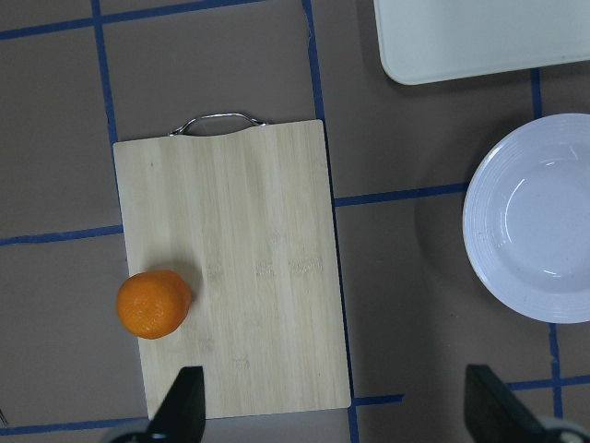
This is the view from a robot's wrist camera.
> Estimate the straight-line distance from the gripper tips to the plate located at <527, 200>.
The plate located at <527, 200> is 0.410 m away.
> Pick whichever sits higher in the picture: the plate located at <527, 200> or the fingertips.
The plate located at <527, 200> is higher in the picture.
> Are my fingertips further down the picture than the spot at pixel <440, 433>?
No.
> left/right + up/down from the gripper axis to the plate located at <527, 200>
It's 0.243 m right and 0.046 m up.
